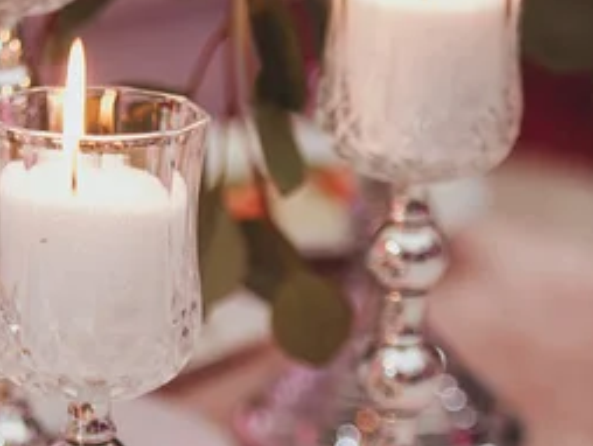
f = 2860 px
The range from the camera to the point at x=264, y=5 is 114.8 centimetres.
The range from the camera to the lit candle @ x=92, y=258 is 87.7 centimetres.
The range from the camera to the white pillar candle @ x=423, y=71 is 98.6 centimetres.
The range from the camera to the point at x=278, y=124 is 116.1 centimetres.
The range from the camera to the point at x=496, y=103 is 100.2 centimetres.
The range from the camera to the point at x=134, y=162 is 87.6 centimetres.
